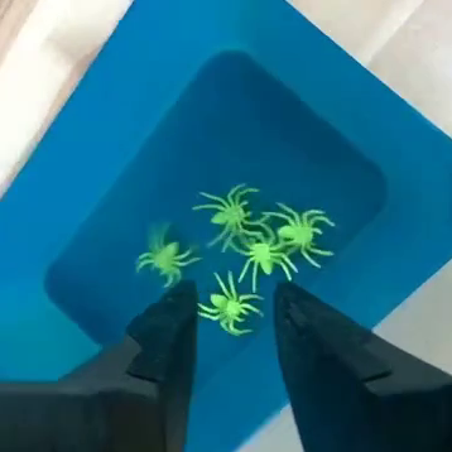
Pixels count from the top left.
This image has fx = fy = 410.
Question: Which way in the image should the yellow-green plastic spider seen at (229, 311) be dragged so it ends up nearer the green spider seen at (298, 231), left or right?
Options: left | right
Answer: right

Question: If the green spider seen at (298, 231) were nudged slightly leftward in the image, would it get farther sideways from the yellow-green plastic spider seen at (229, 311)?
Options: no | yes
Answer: no

